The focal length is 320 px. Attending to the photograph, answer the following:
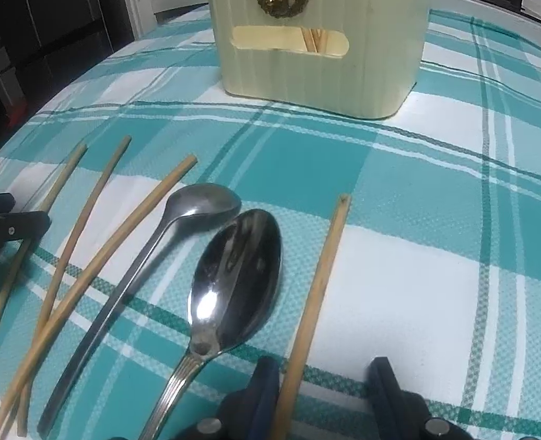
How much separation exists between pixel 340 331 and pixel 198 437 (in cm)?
7.7

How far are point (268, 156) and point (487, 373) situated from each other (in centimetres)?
17.4

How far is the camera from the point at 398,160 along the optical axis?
0.624ft

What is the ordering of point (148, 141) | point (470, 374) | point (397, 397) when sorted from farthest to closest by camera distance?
1. point (148, 141)
2. point (470, 374)
3. point (397, 397)

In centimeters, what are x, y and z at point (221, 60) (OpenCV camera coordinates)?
(-4.7, -13.9, 25.2)

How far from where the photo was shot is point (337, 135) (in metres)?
0.213

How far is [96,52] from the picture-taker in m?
0.827

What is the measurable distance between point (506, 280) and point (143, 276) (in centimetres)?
18.6

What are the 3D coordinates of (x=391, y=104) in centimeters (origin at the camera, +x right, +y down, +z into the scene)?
(8.5, -8.9, 21.6)

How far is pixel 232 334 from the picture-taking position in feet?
0.401

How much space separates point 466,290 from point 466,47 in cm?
40.9

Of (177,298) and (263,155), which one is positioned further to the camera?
(263,155)

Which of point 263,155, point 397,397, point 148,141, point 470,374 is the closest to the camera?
point 397,397

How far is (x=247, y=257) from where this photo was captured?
0.128 metres

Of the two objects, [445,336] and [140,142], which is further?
[140,142]

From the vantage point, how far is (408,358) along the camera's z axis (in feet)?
0.367

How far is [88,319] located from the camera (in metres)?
0.143

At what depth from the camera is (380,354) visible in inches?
4.53

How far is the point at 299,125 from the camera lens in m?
0.226

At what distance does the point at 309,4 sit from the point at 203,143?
121 millimetres

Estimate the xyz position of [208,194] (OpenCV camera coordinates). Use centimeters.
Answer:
(-3.3, -1.4, 16.8)

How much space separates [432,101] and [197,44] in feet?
1.115

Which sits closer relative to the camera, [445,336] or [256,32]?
[445,336]
